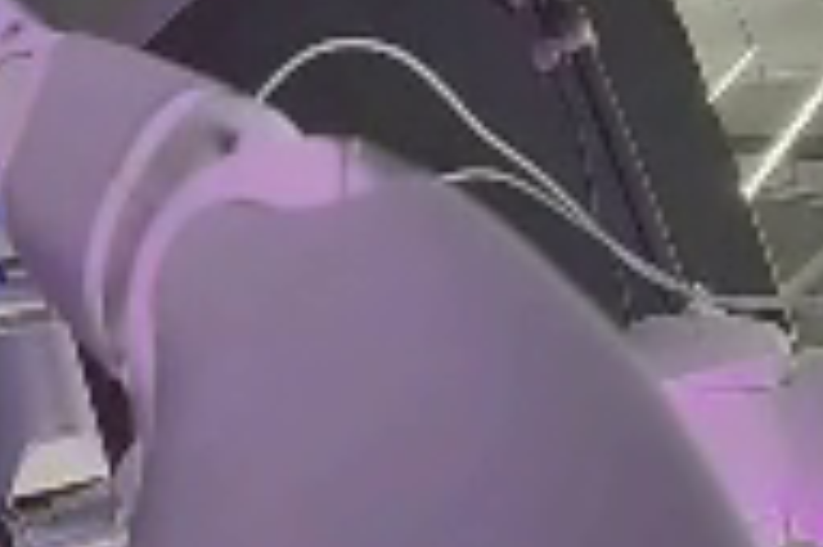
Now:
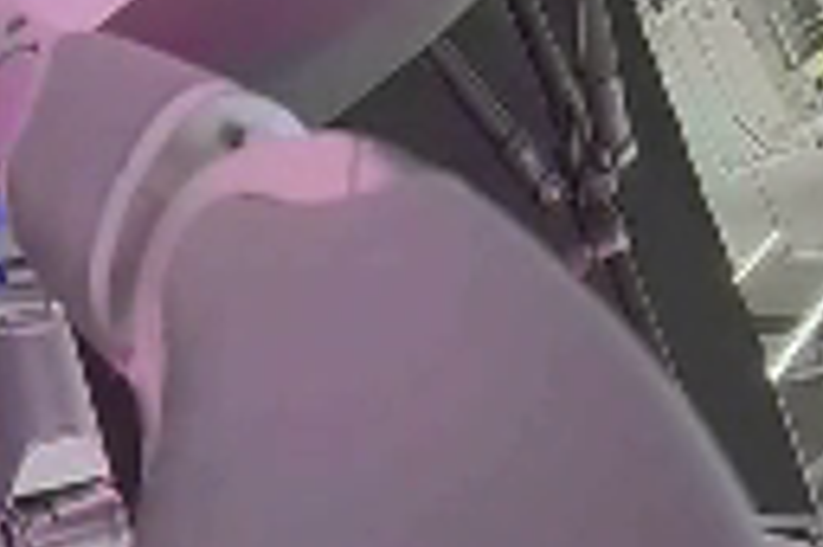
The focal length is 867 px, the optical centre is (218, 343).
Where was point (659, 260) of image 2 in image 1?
[628, 64]
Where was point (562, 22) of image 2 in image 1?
out of view
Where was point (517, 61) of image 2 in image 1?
out of view
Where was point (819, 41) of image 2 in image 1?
out of view
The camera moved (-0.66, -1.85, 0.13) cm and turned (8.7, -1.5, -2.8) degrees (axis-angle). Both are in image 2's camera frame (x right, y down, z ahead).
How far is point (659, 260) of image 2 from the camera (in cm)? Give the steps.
Same point in image 1: (628, 64)
Lens distortion: too large to triangulate
Depth by eye ≈ 130.8 cm
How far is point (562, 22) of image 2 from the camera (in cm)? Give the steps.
Same point in image 1: out of view, so can't triangulate
Depth by eye ≈ 64.2 cm
